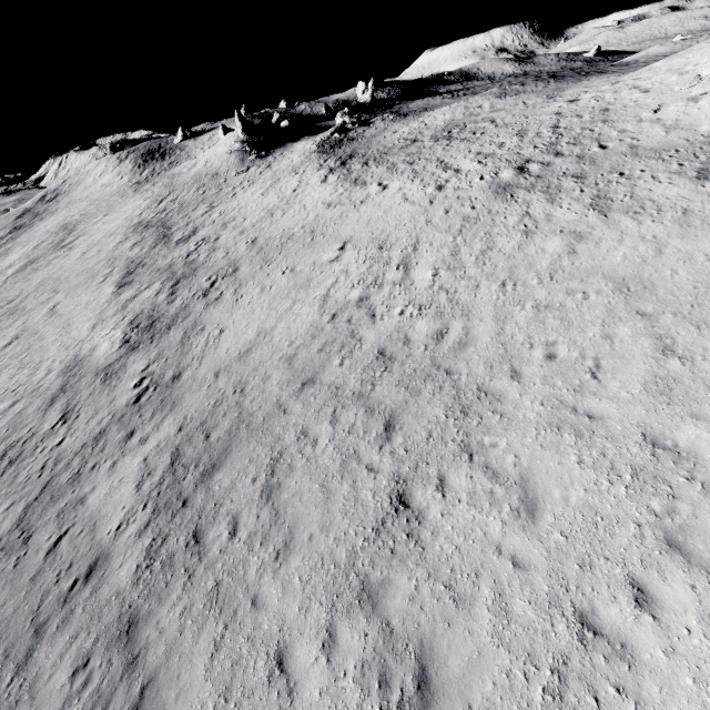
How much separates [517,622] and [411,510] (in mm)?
2973

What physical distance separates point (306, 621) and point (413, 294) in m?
12.0

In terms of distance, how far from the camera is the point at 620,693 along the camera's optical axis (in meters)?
5.50

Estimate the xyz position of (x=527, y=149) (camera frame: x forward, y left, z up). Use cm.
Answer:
(2180, -1059, 1264)

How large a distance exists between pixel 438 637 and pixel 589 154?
22323 mm

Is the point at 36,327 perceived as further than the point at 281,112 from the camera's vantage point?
No

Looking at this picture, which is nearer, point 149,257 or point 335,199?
point 335,199

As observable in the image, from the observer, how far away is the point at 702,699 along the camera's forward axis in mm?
5152

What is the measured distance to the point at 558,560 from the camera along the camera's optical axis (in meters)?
7.05

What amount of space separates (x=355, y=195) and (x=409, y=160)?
19.8 ft

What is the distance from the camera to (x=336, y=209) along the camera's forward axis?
25.2m

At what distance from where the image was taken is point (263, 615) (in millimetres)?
7910

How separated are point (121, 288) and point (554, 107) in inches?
1355

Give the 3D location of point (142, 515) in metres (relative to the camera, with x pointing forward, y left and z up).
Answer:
(10.84, 6.49, -4.90)

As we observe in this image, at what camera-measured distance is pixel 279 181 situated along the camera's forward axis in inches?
1405

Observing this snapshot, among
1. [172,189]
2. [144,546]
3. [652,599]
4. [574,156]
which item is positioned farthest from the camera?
[172,189]

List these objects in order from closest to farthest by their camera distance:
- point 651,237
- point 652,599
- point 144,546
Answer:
point 652,599, point 144,546, point 651,237

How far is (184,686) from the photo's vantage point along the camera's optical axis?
23.9ft

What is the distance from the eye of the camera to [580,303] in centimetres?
1180

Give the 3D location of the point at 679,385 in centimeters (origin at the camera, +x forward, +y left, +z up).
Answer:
(870, -796, -75)

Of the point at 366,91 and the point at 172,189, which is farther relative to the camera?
the point at 366,91

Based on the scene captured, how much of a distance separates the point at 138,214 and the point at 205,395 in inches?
1536

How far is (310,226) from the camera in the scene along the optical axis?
79.6 ft
